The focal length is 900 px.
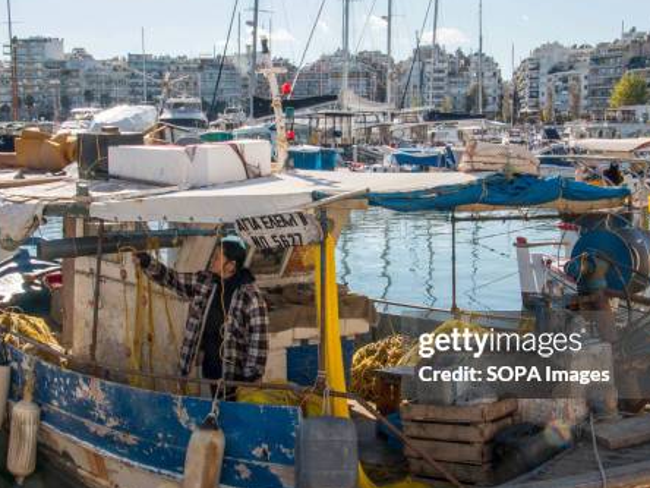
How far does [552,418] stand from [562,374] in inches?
12.5

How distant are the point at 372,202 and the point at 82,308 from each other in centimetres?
350

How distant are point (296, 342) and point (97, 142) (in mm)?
2839

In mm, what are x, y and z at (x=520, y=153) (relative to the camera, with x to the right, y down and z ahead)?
(1471, -683, 6821)

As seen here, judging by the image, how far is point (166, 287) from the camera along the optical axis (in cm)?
761

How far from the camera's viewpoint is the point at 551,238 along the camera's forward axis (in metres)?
28.7

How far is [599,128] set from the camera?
6809cm

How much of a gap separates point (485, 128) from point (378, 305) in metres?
35.6

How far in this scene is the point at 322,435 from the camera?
18.9ft

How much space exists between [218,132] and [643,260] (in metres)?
4.41

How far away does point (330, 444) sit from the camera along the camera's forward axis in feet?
18.9

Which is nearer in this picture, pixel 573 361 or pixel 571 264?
pixel 573 361

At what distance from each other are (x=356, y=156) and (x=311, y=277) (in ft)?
128

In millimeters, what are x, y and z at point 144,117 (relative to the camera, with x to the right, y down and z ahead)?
(-2102, -1464, 10516)

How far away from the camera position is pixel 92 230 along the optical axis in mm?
8359

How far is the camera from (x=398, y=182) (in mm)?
6657

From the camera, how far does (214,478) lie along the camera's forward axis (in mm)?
6324

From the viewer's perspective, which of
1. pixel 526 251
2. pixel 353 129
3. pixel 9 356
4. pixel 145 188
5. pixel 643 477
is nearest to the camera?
pixel 643 477

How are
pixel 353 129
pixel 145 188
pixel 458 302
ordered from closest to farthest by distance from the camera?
1. pixel 145 188
2. pixel 458 302
3. pixel 353 129

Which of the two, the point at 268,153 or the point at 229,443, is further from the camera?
the point at 268,153

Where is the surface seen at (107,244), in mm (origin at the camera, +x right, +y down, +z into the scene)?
(-1809, 0, 7511)

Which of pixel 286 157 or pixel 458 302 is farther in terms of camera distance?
pixel 458 302

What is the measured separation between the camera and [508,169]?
261 inches
